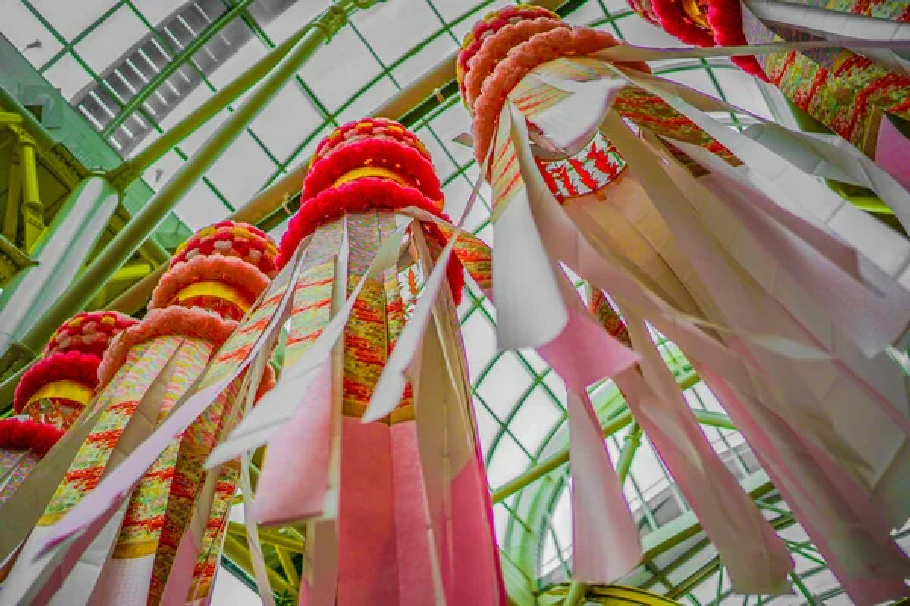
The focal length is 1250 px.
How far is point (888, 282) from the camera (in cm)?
412.9
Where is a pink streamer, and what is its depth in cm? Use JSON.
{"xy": [598, 503], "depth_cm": 407.0}
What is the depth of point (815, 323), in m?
4.353
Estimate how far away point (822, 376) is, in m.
4.357
